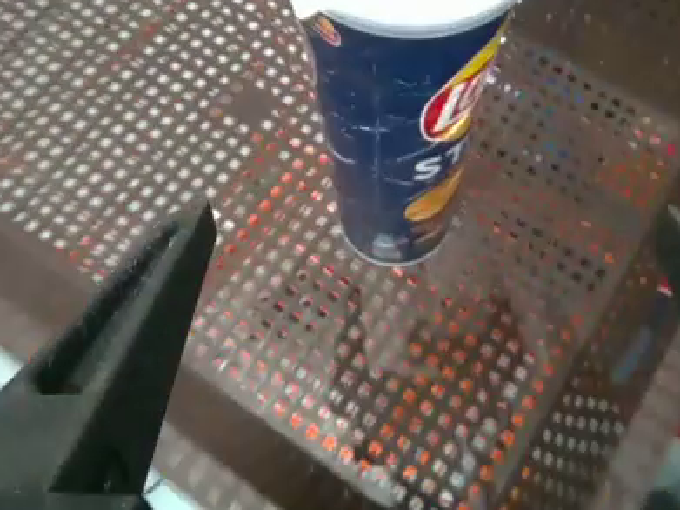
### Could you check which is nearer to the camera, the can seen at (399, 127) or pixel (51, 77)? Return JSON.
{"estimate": "can seen at (399, 127)"}

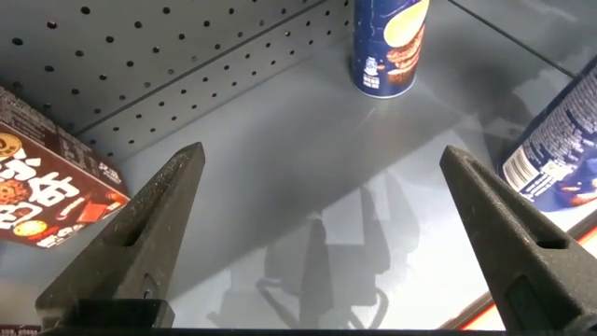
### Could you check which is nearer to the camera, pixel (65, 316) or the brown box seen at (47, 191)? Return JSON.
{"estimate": "pixel (65, 316)"}

